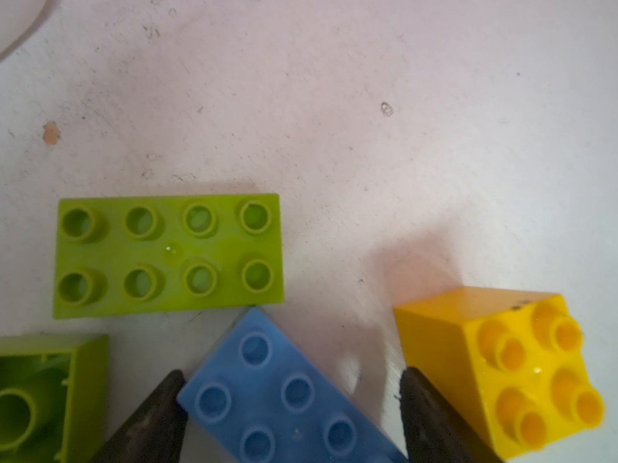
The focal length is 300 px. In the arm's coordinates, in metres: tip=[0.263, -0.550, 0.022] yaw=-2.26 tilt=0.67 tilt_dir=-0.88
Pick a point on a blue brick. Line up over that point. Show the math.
Blue brick: at (289, 420)
Going straight down, the gripper lands at: (287, 392)
Error right in the picture ~ -0.002 m
Error up in the picture ~ -0.003 m
Picture right, in the arm's axes = (cos(yaw), sin(yaw)) = (cos(-2.26), sin(-2.26)) = (-0.636, -0.772)
Picture up, in the arm's axes = (-sin(yaw), cos(yaw)) = (0.772, -0.636)
Move = error right * picture right + error up * picture up = -0.002 * (-0.636, -0.772) + (-0.003) * (0.772, -0.636) = (-0.001, 0.003) m
Target = tip + move = (0.263, -0.550) + (-0.001, 0.003) = (0.262, -0.547) m
Distance to move = sqrt((-0.001)**2 + 0.003**2) = 0.003 m
Lined up before the move (within 0.02 m)? 0.003 < 0.02, so yes
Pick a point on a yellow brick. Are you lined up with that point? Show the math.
Yellow brick: at (504, 375)
Going straight down, the gripper lands at: (287, 392)
Error right in the picture ~ 0.051 m
Error up in the picture ~ 0.011 m
Picture right, in the arm's axes = (cos(yaw), sin(yaw)) = (cos(-2.26), sin(-2.26)) = (-0.636, -0.772)
Picture up, in the arm's axes = (-sin(yaw), cos(yaw)) = (0.772, -0.636)
Move = error right * picture right + error up * picture up = 0.051 * (-0.636, -0.772) + 0.011 * (0.772, -0.636) = (-0.024, -0.046) m
Target = tip + move = (0.263, -0.550) + (-0.024, -0.046) = (0.239, -0.596) m
Distance to move = sqrt((-0.024)**2 + (-0.046)**2) = 0.052 m
Lined up (within 0.02 m)? 0.052 >= 0.02, so no
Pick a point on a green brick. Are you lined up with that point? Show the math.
Green brick: at (166, 256)
Going straight down, the gripper lands at: (287, 392)
Error right in the picture ~ -0.037 m
Error up in the picture ~ 0.040 m
Picture right, in the arm's axes = (cos(yaw), sin(yaw)) = (cos(-2.26), sin(-2.26)) = (-0.636, -0.772)
Picture up, in the arm's axes = (-sin(yaw), cos(yaw)) = (0.772, -0.636)
Move = error right * picture right + error up * picture up = -0.037 * (-0.636, -0.772) + 0.040 * (0.772, -0.636) = (0.054, 0.003) m
Target = tip + move = (0.263, -0.550) + (0.054, 0.003) = (0.317, -0.547) m
Distance to move = sqrt(0.054**2 + 0.003**2) = 0.054 m
Lined up (within 0.02 m)? 0.054 >= 0.02, so no
